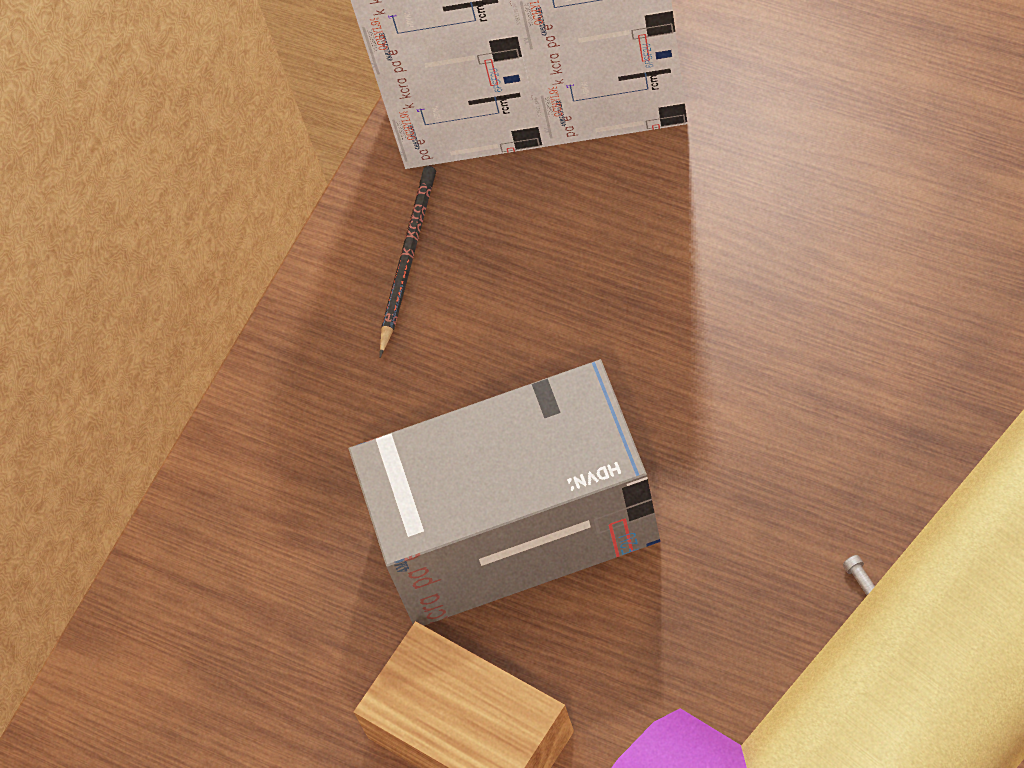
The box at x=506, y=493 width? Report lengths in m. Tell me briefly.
About 0.13 m.
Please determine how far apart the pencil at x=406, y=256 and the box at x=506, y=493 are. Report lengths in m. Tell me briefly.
That's roughly 0.20 m.
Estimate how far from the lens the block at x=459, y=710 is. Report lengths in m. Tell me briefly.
The depth is 1.08 m.
